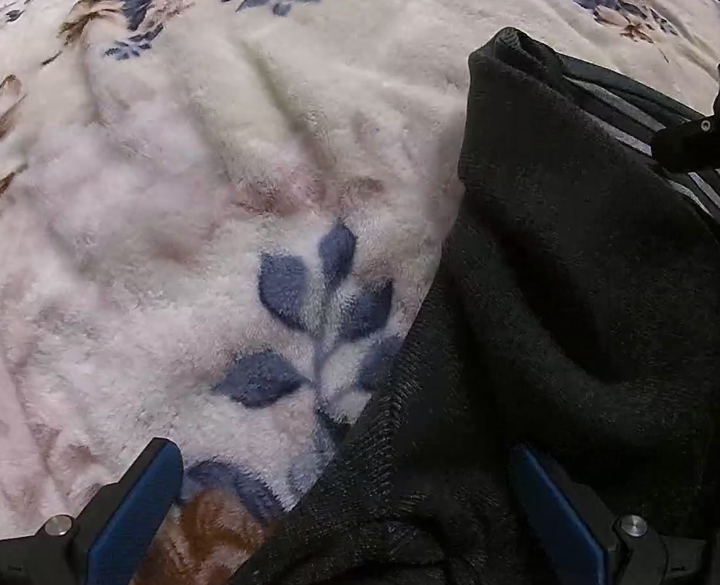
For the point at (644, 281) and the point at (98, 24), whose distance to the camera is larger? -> Of the two, the point at (644, 281) and the point at (98, 24), the farther is the point at (98, 24).
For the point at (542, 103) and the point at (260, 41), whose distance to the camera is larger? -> Of the two, the point at (542, 103) and the point at (260, 41), the farther is the point at (260, 41).
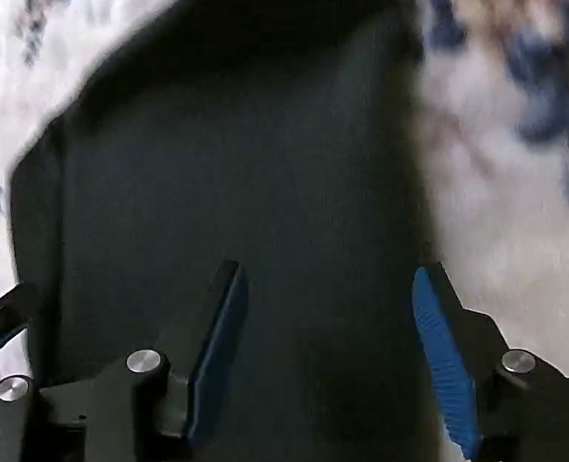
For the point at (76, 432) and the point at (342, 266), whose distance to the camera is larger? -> Of the two, the point at (76, 432) and the point at (342, 266), the farther is the point at (342, 266).
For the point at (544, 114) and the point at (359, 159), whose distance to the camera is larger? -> Of the two, the point at (544, 114) and the point at (359, 159), the farther is the point at (359, 159).
